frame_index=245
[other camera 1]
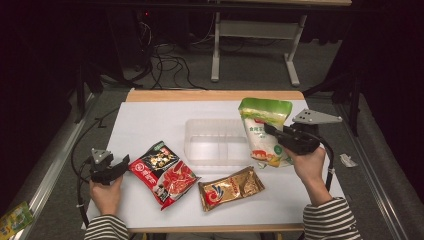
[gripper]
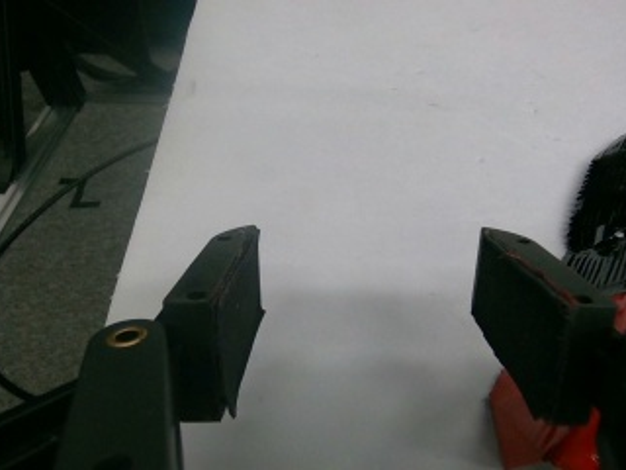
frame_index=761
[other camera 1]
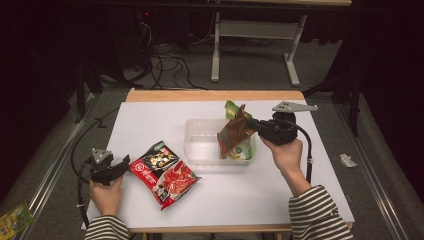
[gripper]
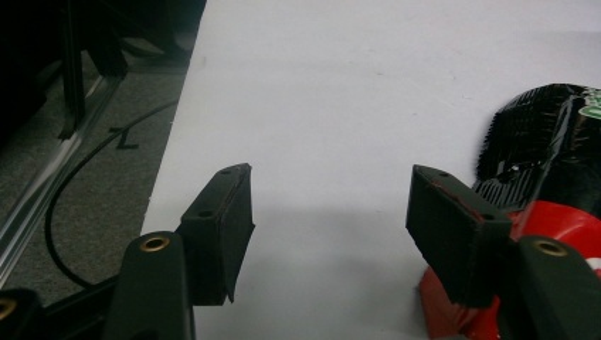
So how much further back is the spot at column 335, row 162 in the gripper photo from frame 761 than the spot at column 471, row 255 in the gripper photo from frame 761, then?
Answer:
8.6 centimetres.
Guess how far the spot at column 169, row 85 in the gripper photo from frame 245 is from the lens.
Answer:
123.0 centimetres.
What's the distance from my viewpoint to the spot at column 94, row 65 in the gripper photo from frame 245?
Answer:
121.1 centimetres.
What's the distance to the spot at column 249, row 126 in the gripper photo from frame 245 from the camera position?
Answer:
18.5 centimetres.
